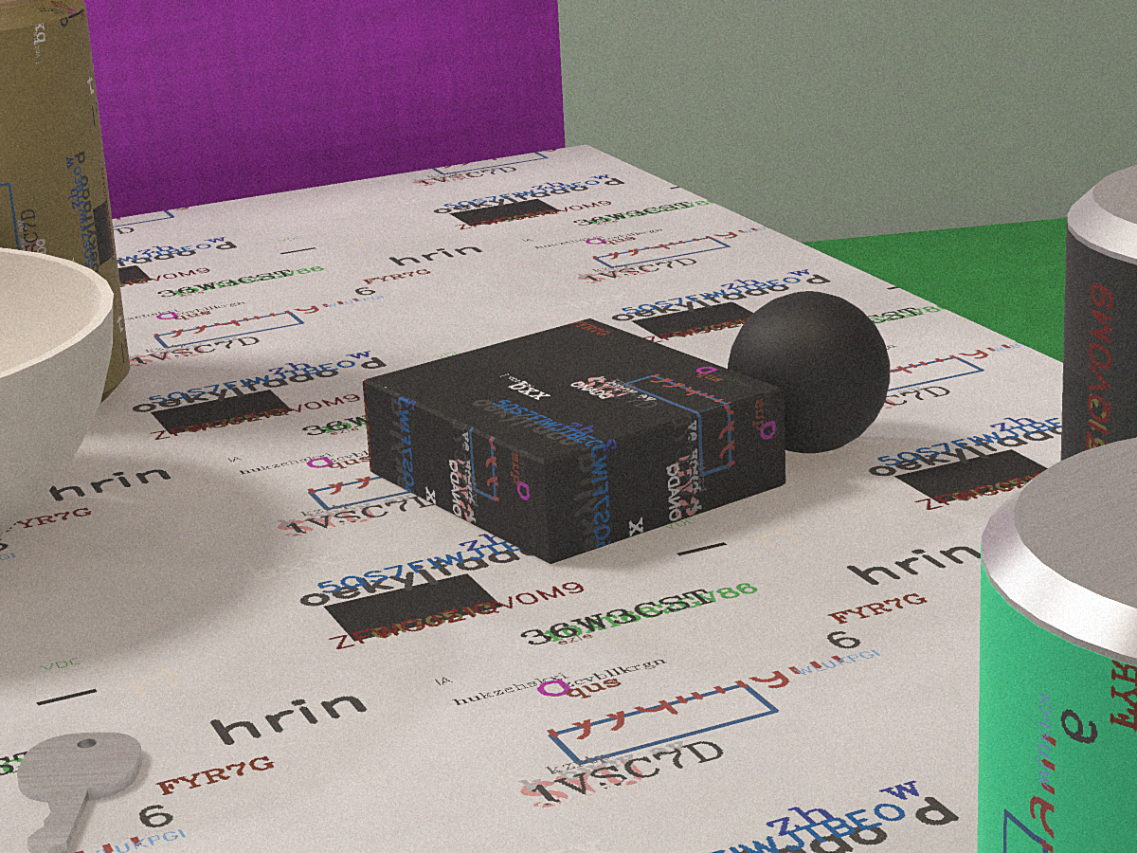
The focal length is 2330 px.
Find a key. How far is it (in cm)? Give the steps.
Position in the image: (75, 780)
Edges: (30, 798), (133, 782)
Size in pixels = √((133 − 30)² + (798 − 782)²) = 104 px
Real size ≈ 2.0 cm
Distance = focal length × real size ÷ size in pixels = 2330 × 2.0 ÷ 104 = 44.8 cm
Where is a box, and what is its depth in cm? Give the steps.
Position in the image: (575, 436)
Edges: (401, 487), (773, 385)
Size in pixels = √((773 − 401)² + (487 − 385)²) = 386 px
Real size ≈ 10.0 cm
Distance = focal length × real size ÷ size in pixels = 2330 × 10.0 ÷ 386 = 60.4 cm
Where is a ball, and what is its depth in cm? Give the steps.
Position in the image: (817, 367)
Edges: (770, 302), (862, 432)
Size in pixels = √((862 − 770)² + (432 − 302)²) = 159 px
Real size ≈ 4.2 cm
Distance = focal length × real size ÷ size in pixels = 2330 × 4.2 ÷ 159 = 61.5 cm
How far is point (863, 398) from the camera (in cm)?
60.1
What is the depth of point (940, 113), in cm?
406.0
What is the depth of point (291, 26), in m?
0.94
